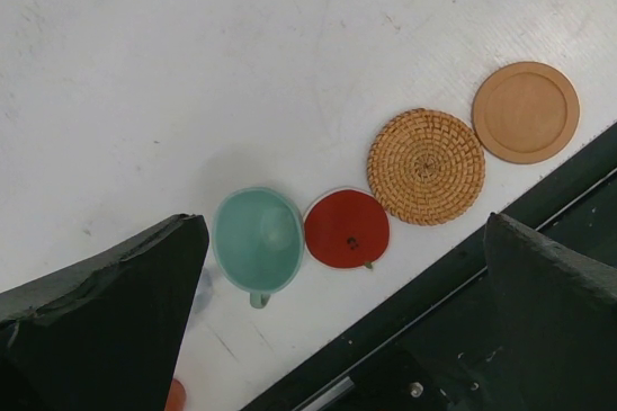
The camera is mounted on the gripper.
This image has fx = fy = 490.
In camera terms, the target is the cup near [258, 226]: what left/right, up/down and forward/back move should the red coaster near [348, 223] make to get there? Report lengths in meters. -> Left 0.089 metres / down 0.005 metres / forward 0.010 metres.
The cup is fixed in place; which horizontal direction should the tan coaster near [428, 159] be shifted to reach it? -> Left.
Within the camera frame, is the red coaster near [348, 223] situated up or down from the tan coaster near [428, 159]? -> Down.
